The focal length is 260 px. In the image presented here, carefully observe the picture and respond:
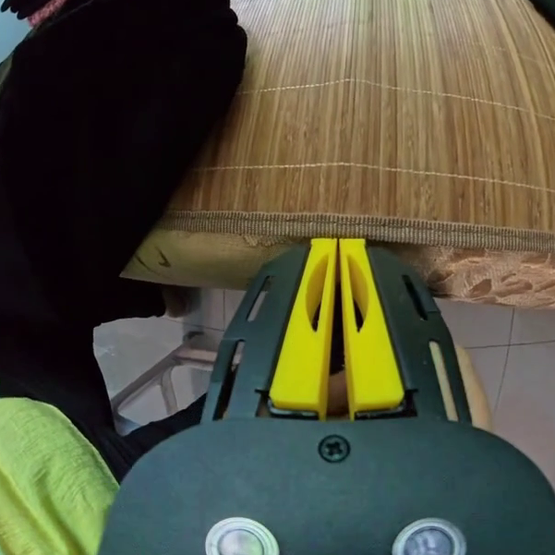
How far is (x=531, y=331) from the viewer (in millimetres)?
617

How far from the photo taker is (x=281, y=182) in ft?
0.64

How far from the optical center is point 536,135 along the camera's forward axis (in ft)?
0.41

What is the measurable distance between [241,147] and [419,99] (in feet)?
0.51

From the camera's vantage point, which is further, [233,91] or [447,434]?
[233,91]

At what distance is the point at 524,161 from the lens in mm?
131

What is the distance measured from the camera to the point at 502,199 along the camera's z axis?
0.461ft

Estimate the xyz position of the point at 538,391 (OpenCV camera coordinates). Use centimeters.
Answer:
(96.0, 48.3, 60.3)

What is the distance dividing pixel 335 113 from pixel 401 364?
0.19 metres

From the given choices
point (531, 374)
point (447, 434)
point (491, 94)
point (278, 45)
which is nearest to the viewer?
point (447, 434)

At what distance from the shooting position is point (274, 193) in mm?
196

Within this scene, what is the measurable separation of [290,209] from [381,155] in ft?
0.26

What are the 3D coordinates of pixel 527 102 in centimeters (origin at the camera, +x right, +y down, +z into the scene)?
(21.6, -15.9, 12.4)

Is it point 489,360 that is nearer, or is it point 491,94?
point 491,94

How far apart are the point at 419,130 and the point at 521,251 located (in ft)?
0.42

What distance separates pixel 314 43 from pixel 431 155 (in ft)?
0.52

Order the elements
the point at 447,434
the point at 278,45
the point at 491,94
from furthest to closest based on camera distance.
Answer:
the point at 278,45 → the point at 491,94 → the point at 447,434

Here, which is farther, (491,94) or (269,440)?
(491,94)

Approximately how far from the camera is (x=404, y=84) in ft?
0.53

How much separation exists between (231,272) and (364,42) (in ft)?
0.83

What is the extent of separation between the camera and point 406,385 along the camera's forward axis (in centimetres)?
6.0

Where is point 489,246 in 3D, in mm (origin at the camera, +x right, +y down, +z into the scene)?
(154, -21, 147)

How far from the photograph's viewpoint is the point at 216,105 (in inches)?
8.01
